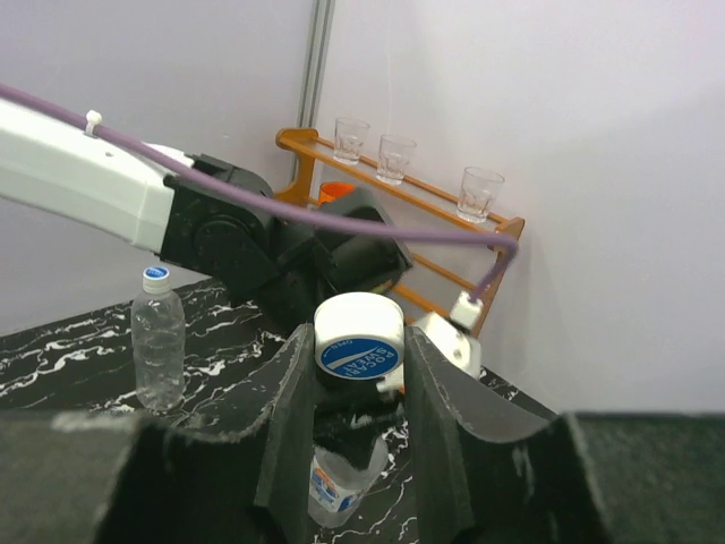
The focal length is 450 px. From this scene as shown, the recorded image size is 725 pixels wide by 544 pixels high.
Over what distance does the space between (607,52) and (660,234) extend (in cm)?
25.7

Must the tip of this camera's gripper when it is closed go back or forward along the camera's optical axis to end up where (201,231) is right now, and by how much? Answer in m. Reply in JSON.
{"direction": "forward", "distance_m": 0.131}

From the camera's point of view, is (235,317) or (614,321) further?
(235,317)

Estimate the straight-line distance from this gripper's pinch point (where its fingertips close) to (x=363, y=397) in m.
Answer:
0.199

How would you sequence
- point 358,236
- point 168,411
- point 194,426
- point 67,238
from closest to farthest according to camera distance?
point 194,426
point 358,236
point 168,411
point 67,238

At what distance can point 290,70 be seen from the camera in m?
0.902

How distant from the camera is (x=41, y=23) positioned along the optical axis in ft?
1.922

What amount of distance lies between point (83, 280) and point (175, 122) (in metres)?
0.327

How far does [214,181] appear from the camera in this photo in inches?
10.77

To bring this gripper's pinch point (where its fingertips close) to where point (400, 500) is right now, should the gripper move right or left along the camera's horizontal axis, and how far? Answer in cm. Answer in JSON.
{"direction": "right", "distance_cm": 4.5}

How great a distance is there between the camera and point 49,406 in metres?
0.586

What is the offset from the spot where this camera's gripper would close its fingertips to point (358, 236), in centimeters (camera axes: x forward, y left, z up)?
(16.3, 0.4, 4.8)

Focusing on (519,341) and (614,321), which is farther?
(519,341)

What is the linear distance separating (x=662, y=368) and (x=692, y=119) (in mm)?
352

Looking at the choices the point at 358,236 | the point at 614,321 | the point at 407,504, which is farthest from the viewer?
the point at 614,321

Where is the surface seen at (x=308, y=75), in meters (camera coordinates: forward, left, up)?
(0.924, 0.122, 0.422)

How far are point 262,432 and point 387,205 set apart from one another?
2.838 feet

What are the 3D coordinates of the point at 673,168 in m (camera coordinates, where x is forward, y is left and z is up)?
(0.579, -0.405, 0.143)

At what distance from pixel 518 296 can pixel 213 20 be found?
701mm

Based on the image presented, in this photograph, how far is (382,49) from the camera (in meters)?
0.814

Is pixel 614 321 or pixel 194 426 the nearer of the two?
pixel 194 426

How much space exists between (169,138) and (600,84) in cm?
69.9

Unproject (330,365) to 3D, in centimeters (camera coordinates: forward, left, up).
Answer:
(13.9, 1.1, -2.8)

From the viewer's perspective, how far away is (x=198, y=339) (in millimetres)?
757

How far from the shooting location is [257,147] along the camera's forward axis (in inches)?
36.80

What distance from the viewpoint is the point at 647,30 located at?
55.7 cm

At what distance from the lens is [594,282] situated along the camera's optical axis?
684 millimetres
